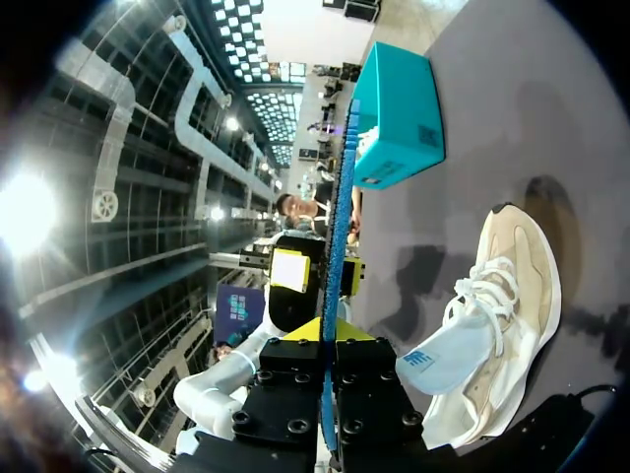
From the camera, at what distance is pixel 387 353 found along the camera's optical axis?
0.248 feet

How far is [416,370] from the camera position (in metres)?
0.109

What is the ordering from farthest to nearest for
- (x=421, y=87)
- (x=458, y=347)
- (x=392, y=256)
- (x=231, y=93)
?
1. (x=231, y=93)
2. (x=392, y=256)
3. (x=421, y=87)
4. (x=458, y=347)

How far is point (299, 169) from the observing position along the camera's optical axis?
674.3 cm

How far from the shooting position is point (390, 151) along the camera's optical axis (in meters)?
0.347

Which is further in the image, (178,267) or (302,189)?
(302,189)

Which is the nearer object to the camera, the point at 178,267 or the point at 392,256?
the point at 392,256

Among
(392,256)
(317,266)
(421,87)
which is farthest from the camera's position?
(392,256)

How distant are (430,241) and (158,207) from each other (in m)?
6.128

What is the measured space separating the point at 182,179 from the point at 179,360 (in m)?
5.823

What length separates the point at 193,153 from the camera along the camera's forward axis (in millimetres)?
4789

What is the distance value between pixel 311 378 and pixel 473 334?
128mm

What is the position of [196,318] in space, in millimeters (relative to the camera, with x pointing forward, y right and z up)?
(5996, -4764, -2749)

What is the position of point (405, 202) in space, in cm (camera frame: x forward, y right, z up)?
(50.1, 19.6, 10.2)

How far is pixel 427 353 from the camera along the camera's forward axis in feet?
0.389

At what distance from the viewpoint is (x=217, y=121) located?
537.7 cm

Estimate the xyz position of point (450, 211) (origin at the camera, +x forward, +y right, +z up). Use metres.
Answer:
(0.320, 0.216, 0.055)

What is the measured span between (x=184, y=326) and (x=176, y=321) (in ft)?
1.574

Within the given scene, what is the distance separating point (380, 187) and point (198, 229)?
6.947m

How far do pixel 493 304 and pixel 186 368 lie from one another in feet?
26.935

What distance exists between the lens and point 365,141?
485 mm

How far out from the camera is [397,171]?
0.456 metres

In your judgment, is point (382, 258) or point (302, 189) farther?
point (302, 189)
